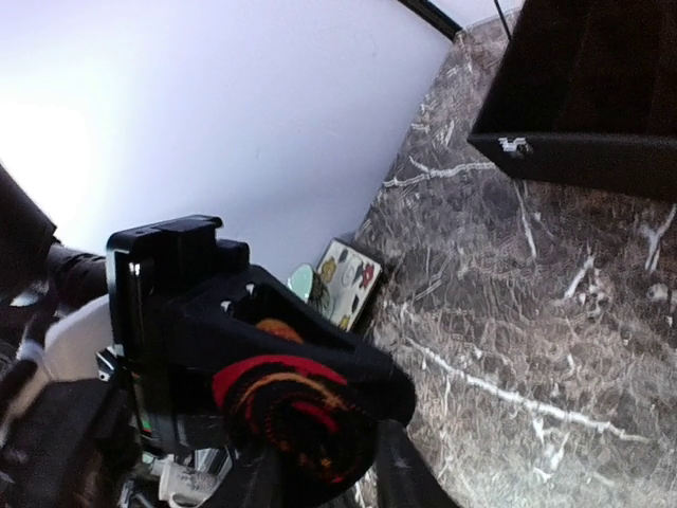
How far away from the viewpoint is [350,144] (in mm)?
639

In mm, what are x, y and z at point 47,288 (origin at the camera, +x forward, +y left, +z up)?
(134, 132, -16)

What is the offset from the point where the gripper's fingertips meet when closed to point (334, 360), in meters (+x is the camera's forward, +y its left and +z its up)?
(0.015, -0.002, 0.019)

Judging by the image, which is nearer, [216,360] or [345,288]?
[216,360]

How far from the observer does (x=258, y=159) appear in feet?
1.986

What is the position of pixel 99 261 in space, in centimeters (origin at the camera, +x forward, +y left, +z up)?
(14.9, 10.9, -0.3)

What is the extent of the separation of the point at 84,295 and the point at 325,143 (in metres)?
0.550

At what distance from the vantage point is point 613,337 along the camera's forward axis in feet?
0.643

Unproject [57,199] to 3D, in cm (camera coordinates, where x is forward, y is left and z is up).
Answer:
(51.5, 48.1, 9.8)

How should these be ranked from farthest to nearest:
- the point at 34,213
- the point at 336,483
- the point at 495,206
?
the point at 495,206 > the point at 34,213 > the point at 336,483

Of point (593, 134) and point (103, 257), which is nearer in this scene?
point (103, 257)

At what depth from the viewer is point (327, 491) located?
0.088m

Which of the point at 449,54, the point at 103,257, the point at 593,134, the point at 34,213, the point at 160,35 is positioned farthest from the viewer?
the point at 449,54

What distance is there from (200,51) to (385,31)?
1.138ft

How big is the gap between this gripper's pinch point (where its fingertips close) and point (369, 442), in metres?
0.011

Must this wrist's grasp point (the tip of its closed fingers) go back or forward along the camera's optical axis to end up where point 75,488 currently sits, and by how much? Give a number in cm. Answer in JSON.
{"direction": "back", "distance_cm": 3.4}

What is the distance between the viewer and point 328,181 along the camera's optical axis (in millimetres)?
647

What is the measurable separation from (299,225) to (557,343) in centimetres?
49.5

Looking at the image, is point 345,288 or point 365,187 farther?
point 365,187

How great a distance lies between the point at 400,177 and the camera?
1.894ft

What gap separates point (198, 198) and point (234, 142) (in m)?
0.115

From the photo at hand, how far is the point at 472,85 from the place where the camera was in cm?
48.3

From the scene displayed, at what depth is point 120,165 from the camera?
53.9 cm

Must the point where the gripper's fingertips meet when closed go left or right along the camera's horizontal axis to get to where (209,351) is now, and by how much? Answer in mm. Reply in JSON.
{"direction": "left", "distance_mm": 37}

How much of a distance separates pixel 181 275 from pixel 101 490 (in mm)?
78

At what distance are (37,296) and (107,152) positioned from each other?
501 millimetres

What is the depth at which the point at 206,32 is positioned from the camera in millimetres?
519
